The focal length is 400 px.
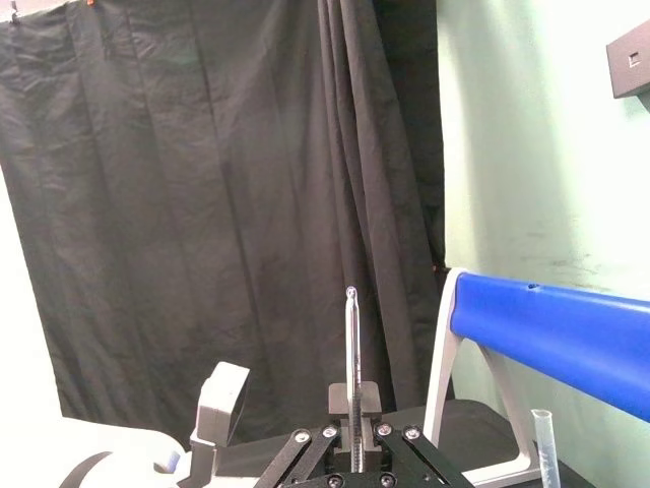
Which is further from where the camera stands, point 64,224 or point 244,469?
point 64,224

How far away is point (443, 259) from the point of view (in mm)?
1118

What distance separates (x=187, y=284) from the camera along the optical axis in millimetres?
1200

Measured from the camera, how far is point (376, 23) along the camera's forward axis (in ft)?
2.912

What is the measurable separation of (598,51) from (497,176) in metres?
0.384

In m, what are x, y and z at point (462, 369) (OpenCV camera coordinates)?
(0.432, 0.385, 1.290)

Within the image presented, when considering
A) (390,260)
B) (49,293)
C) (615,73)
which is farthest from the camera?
(49,293)

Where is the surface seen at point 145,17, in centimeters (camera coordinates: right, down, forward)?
(-54.3, -69.0, 117.4)

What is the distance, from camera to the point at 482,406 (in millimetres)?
695

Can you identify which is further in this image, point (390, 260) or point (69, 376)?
point (69, 376)

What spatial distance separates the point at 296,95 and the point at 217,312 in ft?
2.224

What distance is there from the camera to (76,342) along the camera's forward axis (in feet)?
4.064

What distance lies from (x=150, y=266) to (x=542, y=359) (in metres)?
1.138

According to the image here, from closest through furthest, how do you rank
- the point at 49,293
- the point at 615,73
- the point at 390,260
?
the point at 615,73, the point at 390,260, the point at 49,293

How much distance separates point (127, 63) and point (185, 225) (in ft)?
1.686

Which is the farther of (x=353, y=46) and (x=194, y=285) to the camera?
(x=194, y=285)

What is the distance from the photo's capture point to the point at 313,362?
1168 millimetres

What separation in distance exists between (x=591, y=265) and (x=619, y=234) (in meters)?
0.094

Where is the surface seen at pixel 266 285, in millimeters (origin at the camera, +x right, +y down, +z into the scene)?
(-183, 102, 1176)

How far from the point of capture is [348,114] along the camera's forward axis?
93.1 centimetres

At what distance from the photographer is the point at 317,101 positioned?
112.8 centimetres

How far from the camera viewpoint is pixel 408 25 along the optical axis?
3.598 feet

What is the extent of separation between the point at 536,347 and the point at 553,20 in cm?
71.8
